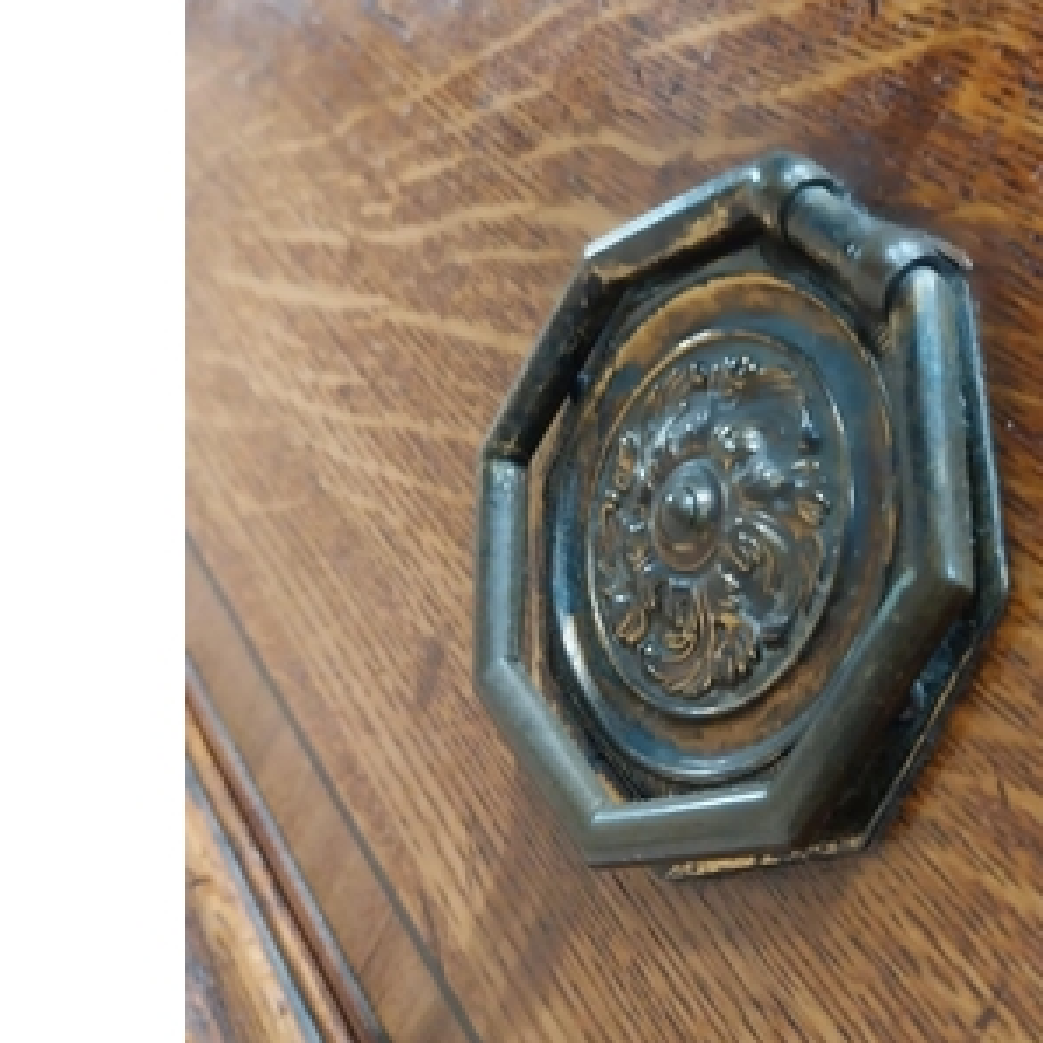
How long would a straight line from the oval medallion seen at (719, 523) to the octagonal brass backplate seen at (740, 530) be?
0.3 cm

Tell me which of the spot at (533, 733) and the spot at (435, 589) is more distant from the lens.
the spot at (435, 589)

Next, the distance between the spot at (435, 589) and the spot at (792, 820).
7.6 cm

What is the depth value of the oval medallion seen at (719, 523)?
21.0 cm

